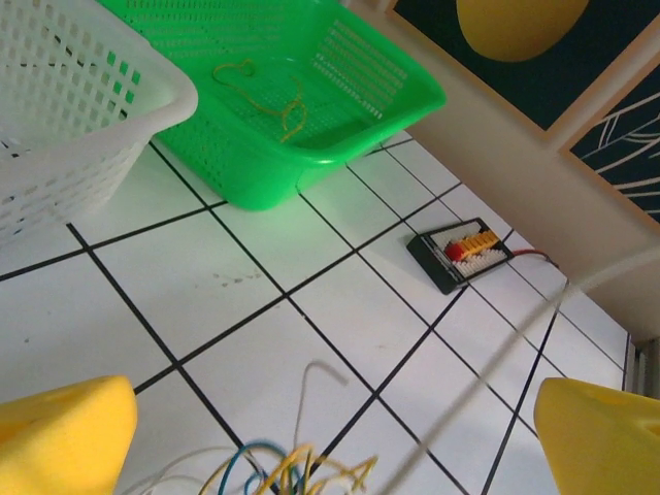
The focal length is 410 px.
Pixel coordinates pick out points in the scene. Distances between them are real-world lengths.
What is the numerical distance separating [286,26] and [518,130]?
0.365 m

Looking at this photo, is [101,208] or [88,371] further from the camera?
[101,208]

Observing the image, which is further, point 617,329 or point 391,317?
point 617,329

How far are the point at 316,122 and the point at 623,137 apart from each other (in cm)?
40.5

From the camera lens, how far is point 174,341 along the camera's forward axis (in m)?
0.255

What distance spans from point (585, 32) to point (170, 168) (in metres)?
0.539

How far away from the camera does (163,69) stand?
0.831 ft

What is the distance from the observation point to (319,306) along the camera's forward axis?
1.074 feet

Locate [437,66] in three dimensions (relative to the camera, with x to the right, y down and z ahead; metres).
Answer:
(0.172, -0.288, 0.636)

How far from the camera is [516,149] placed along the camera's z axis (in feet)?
2.000

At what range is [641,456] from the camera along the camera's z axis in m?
0.062

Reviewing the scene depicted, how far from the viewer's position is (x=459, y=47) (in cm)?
61.1

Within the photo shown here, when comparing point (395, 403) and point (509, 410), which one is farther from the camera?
point (509, 410)

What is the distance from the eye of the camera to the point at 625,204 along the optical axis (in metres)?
0.553

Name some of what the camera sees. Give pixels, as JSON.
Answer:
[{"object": "cables", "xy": [278, 477]}]

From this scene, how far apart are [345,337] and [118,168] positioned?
199mm

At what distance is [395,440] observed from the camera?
0.922 feet

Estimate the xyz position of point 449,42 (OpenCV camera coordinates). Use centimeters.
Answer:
(18.5, -31.6, 61.8)
